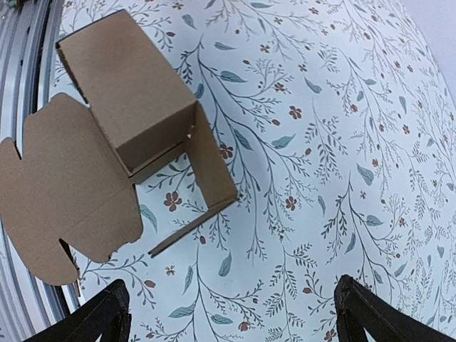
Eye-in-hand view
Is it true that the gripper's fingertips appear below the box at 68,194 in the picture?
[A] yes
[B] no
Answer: [A]
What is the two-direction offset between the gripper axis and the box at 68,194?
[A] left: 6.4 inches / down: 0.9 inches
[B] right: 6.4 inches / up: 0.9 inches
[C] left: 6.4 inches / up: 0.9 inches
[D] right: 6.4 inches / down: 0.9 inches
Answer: [A]
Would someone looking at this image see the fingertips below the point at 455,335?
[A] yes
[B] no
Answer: [B]
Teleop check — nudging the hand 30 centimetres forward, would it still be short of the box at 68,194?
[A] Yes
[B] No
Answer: [B]
